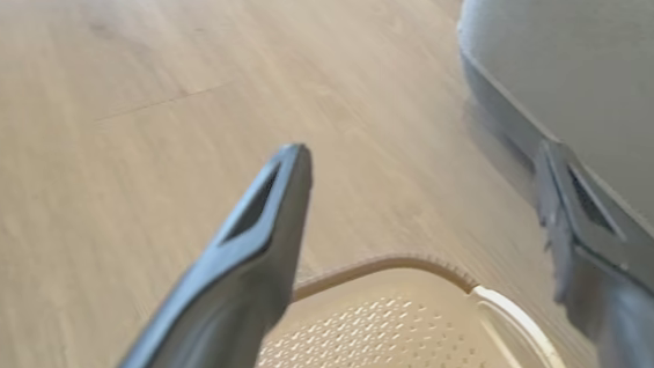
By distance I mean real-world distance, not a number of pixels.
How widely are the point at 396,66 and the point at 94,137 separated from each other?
38.5cm

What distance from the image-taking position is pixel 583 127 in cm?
52.9

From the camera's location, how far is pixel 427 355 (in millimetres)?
488

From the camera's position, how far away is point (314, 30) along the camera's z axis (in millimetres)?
835

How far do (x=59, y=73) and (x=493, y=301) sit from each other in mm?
587

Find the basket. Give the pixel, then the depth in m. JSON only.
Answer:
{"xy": [515, 319], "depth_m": 0.391}

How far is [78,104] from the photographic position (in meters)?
0.71

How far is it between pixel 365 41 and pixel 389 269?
482mm

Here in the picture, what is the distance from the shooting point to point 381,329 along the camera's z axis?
0.48 meters

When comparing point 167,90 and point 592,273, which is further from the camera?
point 167,90

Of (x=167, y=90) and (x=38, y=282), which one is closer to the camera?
(x=38, y=282)

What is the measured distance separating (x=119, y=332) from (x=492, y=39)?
1.486 ft

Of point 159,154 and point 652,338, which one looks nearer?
point 652,338

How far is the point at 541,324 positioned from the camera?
573mm

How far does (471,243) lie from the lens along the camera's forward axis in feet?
2.06

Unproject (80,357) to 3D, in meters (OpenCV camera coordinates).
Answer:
(-0.199, 0.139, 0.544)

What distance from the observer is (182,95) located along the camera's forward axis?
73.3 centimetres

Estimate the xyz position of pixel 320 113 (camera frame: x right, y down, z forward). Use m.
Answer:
(-0.009, -0.089, 0.732)
